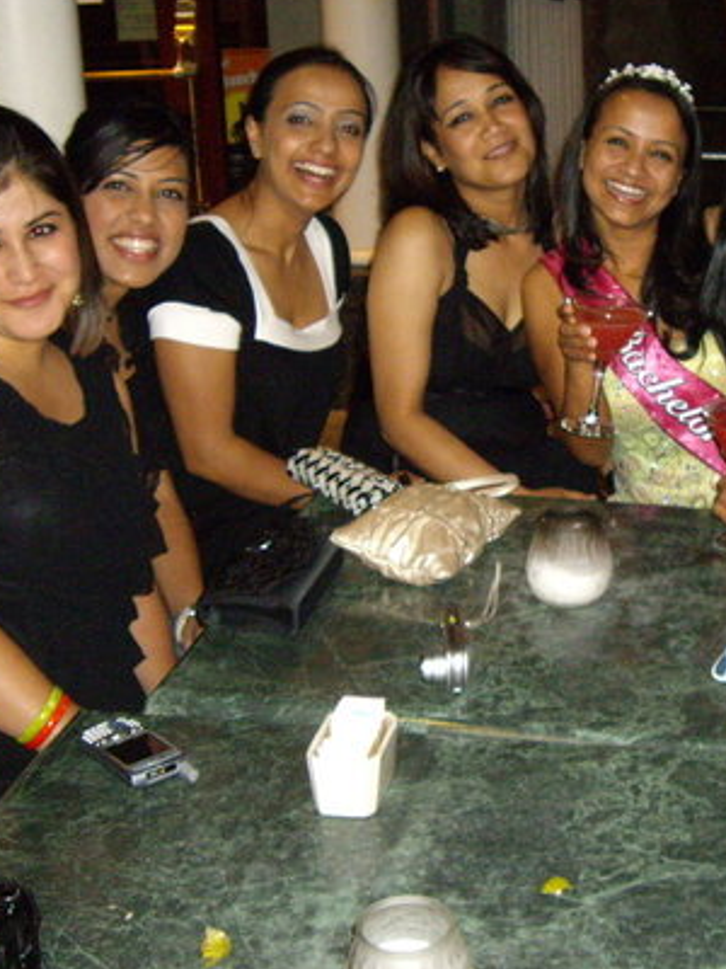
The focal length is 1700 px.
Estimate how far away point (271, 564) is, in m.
1.91
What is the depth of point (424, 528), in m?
1.98
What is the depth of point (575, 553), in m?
1.82
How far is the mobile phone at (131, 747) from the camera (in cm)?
153.1
